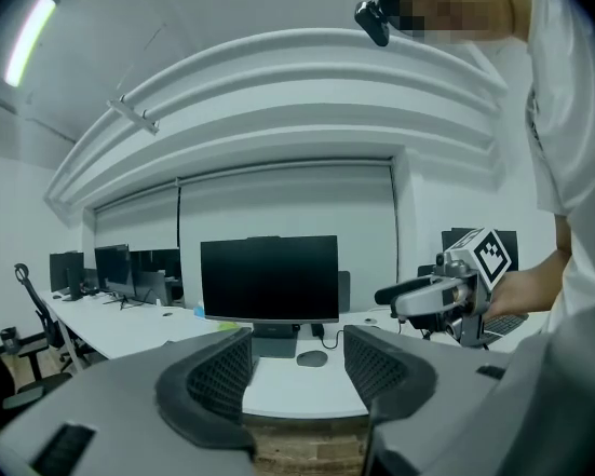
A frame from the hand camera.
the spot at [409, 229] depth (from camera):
95.8 cm
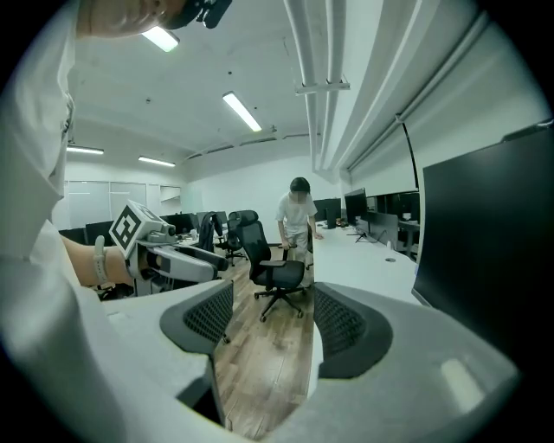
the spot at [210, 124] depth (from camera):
261.1 cm
